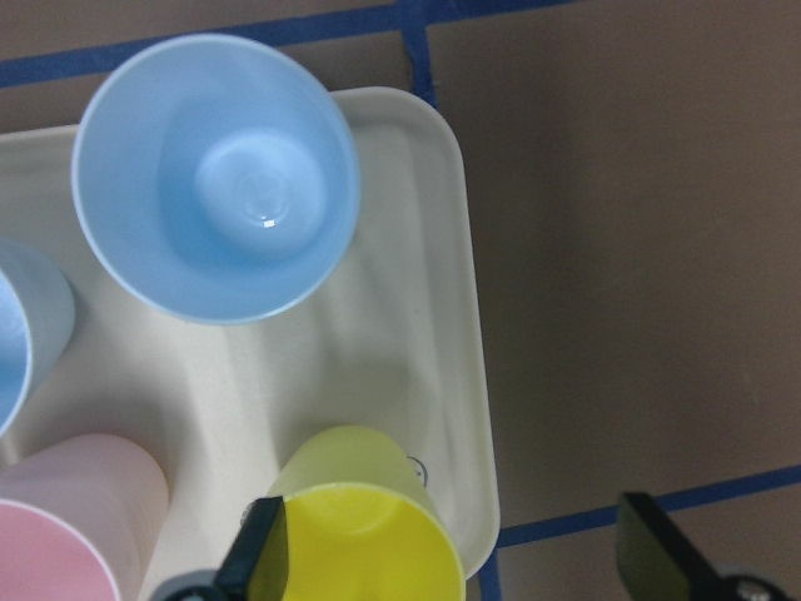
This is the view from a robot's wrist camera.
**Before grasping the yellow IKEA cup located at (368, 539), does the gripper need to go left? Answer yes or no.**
yes

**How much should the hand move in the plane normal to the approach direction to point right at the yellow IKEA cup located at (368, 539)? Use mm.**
28 millimeters to the left; 55 millimeters down

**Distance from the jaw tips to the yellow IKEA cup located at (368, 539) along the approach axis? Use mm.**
86 millimeters

